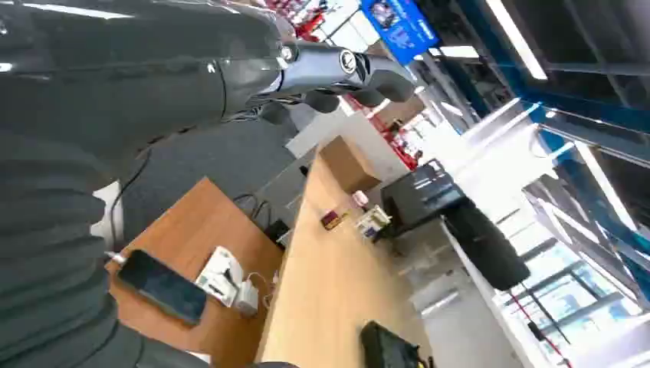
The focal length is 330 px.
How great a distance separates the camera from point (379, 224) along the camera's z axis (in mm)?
1374

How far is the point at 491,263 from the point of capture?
3.210 feet
